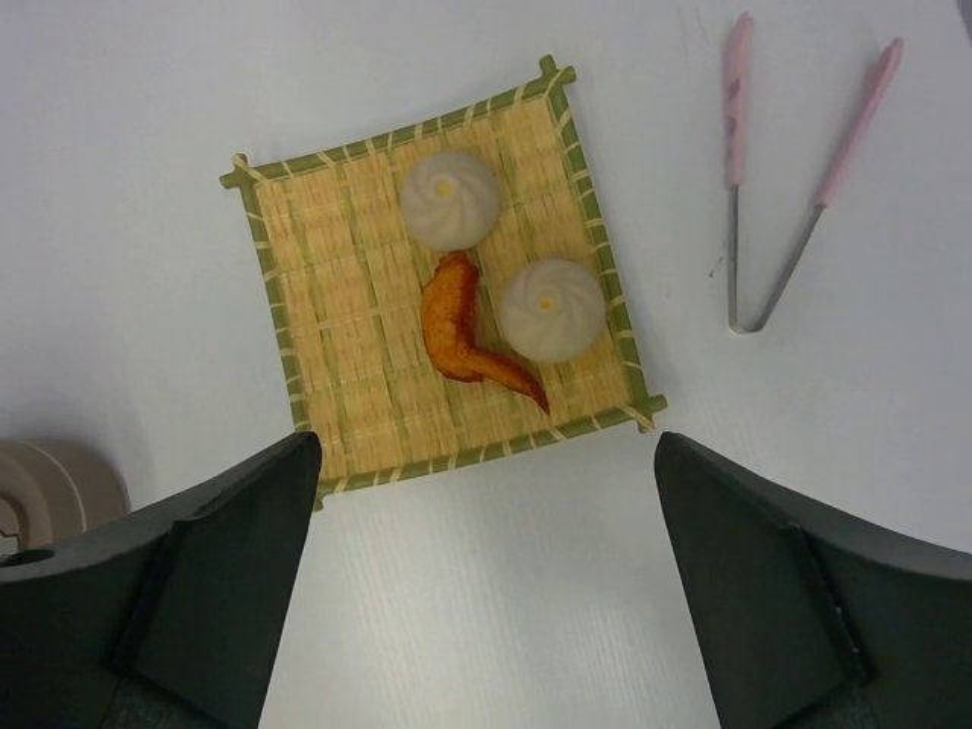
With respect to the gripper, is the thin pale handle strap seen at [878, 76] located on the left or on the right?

right

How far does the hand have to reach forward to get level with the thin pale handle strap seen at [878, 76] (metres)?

approximately 0.264 m

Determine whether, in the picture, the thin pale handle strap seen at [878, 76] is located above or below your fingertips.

above

